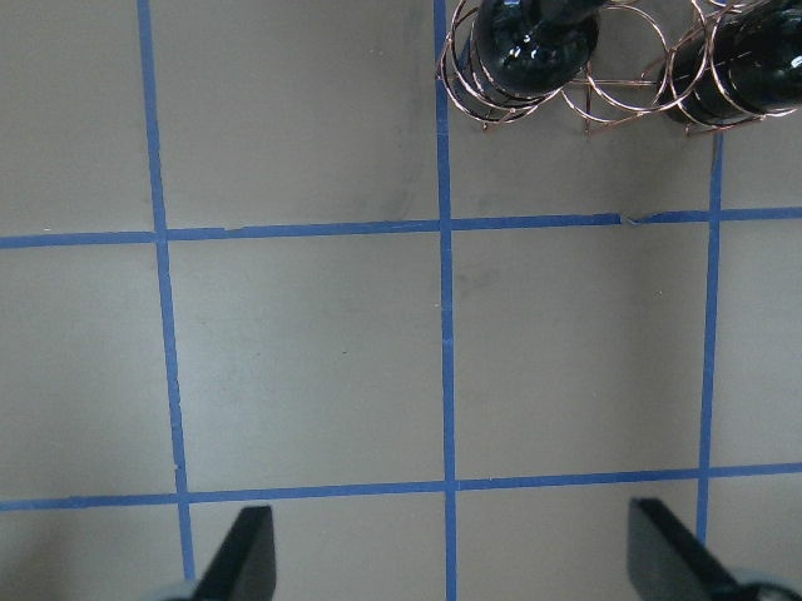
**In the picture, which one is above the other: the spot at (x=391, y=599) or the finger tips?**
the finger tips

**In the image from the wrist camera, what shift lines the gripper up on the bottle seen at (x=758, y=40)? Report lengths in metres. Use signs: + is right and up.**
+0.21, +0.20

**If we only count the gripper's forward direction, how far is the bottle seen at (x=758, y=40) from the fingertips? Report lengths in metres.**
0.21

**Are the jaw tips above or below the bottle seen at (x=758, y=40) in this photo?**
below

